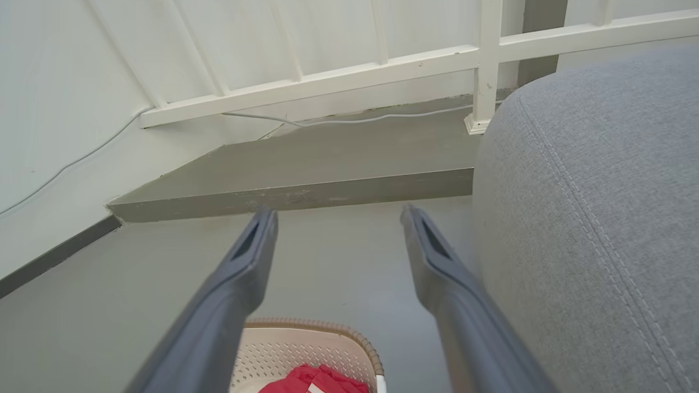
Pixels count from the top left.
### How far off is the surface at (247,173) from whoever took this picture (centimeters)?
80.3 cm

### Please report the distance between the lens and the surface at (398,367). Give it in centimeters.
45.0 cm

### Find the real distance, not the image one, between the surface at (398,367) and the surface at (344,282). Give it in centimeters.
17.2 cm

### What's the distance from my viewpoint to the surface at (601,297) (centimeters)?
18.3 cm

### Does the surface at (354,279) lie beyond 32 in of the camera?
Nope

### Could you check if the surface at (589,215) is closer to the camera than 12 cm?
Nope

